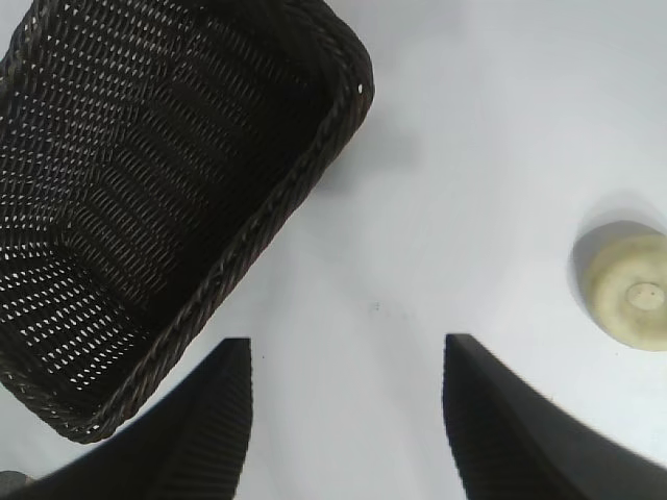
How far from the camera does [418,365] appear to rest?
1.091ft

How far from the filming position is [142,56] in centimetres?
34.8

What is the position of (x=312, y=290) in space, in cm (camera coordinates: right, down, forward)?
(-1.6, 3.4, 34.8)

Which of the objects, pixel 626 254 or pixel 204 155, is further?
pixel 204 155

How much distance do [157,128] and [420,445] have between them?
0.881 feet

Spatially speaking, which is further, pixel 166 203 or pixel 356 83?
pixel 166 203

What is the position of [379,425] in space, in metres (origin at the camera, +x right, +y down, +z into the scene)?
(0.027, 0.118, 0.338)

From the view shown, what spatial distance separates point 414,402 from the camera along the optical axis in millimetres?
333

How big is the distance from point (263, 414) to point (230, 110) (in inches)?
7.93

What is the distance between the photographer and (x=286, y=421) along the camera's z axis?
1.151ft

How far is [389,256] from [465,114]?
99 mm

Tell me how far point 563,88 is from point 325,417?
24.8 centimetres

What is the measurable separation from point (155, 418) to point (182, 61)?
0.317 meters

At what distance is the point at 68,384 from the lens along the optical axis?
30.7 cm

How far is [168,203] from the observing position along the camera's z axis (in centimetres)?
36.7

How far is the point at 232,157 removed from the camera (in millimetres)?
353

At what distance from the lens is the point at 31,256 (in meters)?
0.352

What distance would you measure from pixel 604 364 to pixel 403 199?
0.150 metres

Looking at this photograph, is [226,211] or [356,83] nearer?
[356,83]

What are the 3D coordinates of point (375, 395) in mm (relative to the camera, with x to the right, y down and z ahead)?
(24, 99, 338)

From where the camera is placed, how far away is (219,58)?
35.5 cm
